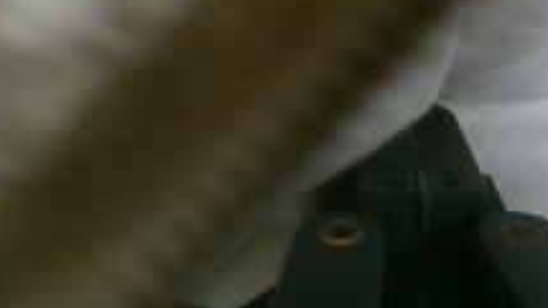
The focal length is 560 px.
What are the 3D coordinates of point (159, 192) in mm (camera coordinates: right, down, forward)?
(-22, 7, 115)

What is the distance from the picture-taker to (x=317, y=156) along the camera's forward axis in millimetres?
116

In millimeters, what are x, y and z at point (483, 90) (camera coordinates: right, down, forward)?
(53, -16, 134)

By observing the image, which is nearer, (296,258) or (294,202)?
(296,258)

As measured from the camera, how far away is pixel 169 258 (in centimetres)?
11.1

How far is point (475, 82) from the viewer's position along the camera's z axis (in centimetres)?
13.3

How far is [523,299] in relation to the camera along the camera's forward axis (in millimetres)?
59

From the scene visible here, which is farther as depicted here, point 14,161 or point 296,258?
point 14,161

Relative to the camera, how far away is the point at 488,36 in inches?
5.04

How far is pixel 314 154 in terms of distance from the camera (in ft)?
0.381

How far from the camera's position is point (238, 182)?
11.6 centimetres

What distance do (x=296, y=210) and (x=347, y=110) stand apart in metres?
0.025

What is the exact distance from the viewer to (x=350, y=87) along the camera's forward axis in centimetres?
12.2

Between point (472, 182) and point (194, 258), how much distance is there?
57 mm

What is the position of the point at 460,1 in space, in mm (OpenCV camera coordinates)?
(45, -37, 127)

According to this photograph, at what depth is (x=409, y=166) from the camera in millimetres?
88

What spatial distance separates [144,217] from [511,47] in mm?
93

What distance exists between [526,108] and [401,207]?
0.232ft

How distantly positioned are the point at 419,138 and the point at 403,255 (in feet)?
0.089

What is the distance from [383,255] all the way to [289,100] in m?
0.058

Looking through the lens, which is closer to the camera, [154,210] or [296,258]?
[296,258]
